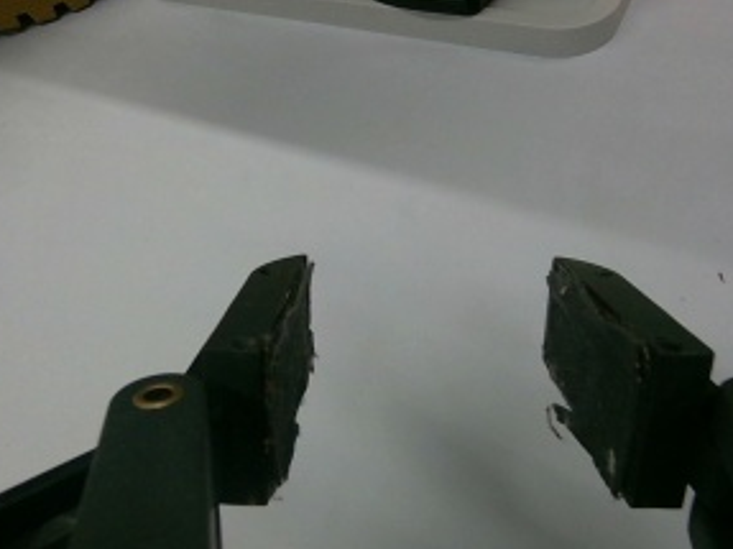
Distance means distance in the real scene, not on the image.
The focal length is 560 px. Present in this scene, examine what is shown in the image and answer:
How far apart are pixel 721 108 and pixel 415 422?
0.470ft

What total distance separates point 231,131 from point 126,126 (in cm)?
5.0

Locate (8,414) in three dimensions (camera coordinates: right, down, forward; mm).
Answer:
(-103, 40, 162)

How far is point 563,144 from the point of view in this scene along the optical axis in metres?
0.181

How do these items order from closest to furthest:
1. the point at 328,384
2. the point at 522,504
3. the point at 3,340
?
the point at 522,504
the point at 328,384
the point at 3,340

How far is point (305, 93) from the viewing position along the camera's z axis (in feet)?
0.728

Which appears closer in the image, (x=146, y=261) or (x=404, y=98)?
(x=146, y=261)

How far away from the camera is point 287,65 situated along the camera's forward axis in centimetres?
23.5

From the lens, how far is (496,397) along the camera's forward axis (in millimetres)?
138

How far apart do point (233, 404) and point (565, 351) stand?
0.053m

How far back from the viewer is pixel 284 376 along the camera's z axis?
78 millimetres

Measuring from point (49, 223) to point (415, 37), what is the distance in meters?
0.160

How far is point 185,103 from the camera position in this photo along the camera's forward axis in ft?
0.766

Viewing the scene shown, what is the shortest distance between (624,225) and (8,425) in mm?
185

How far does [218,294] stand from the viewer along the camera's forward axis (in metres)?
0.173

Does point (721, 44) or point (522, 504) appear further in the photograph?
point (721, 44)

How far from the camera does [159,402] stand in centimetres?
6.8

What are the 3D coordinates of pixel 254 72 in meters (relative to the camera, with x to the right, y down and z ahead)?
(-0.048, -0.086, 0.236)

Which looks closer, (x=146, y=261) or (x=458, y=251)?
(x=458, y=251)

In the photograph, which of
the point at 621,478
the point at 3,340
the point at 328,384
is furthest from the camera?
the point at 3,340

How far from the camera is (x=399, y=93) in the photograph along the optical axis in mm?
211

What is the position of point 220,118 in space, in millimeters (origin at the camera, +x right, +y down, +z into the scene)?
(-58, -63, 223)
